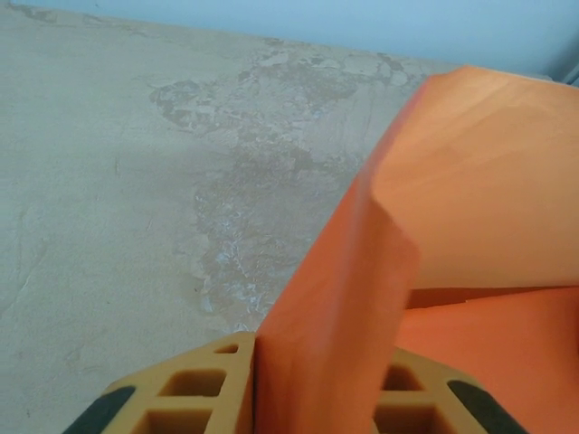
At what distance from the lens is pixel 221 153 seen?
13.10 inches

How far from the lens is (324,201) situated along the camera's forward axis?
32.7 cm

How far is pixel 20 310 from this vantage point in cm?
21.7

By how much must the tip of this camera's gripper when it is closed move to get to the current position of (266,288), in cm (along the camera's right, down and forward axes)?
(-1.5, 2.1, 17.0)

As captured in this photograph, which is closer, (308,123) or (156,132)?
(156,132)

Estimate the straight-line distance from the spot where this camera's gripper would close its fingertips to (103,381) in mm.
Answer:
168

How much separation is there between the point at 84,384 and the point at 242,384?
18.8 cm

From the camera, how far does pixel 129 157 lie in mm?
305

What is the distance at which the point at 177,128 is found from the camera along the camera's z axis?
1.110ft

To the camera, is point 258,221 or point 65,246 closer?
point 65,246

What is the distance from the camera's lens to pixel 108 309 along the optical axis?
0.229 metres

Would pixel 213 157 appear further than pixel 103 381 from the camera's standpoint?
Yes

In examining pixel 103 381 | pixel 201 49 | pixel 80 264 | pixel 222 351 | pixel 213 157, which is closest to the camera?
pixel 222 351

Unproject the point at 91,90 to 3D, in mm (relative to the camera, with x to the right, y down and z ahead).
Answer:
(-190, -121, 342)

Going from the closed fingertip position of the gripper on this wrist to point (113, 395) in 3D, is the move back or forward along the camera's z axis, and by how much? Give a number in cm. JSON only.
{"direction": "back", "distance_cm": 3.2}

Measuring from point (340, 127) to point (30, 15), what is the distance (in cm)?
36.6

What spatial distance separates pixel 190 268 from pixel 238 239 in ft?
0.146

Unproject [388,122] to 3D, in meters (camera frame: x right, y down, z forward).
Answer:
(0.124, -0.111, 0.425)

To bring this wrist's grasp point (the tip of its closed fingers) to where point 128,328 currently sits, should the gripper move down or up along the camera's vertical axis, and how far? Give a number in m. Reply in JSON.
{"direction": "down", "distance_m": 0.039}

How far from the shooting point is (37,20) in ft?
1.264

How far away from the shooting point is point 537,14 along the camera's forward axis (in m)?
0.590

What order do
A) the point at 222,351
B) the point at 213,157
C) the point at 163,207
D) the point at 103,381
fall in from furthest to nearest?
the point at 213,157 → the point at 163,207 → the point at 103,381 → the point at 222,351

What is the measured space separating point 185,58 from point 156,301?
0.294 metres

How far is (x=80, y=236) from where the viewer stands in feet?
0.832

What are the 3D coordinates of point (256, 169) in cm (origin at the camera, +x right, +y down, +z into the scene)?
(-2.8, -4.2, 33.1)

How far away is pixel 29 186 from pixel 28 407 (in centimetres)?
15.8

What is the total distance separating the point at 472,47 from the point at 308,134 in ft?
1.450
